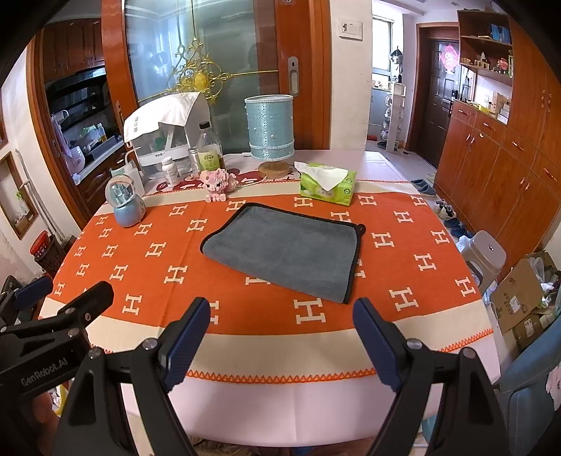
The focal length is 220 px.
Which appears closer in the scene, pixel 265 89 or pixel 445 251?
pixel 445 251

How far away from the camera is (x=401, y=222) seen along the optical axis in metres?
0.47

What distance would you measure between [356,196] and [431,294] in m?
0.33

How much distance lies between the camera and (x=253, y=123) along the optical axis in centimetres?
52.6

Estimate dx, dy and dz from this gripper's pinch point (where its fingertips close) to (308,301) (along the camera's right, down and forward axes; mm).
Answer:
(45, 64, 219)

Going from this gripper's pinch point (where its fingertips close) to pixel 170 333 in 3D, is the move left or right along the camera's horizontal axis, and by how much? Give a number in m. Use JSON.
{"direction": "left", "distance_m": 0.053}

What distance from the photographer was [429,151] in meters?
2.35

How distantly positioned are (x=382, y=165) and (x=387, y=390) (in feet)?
2.37

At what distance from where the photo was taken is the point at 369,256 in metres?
0.41

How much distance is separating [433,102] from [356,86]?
2.68 metres

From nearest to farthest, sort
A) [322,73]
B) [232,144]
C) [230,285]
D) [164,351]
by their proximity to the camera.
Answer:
[164,351] → [230,285] → [322,73] → [232,144]

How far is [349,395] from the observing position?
0.762 feet

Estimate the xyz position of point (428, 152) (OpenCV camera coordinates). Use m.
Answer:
(2.138, -1.291, 2.385)

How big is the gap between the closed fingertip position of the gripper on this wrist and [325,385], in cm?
21.3

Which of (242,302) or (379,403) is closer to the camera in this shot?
(379,403)

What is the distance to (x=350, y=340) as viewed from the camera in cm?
29.2

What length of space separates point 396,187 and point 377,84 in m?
3.32

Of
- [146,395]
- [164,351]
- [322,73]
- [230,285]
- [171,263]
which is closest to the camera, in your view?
[146,395]

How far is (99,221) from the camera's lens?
0.56m

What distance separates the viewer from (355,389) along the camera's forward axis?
236 millimetres

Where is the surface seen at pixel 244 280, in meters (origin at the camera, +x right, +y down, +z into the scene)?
(-0.068, 0.072, 0.385)

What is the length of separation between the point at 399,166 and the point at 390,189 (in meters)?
2.19

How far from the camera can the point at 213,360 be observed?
0.28 metres

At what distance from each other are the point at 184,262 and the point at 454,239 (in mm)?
1933

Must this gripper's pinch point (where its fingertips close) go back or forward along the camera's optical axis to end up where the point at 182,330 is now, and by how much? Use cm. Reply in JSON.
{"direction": "back", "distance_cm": 4.2}

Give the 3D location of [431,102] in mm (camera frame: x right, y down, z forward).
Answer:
(2139, -1974, 2013)

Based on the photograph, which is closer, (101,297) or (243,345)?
(101,297)
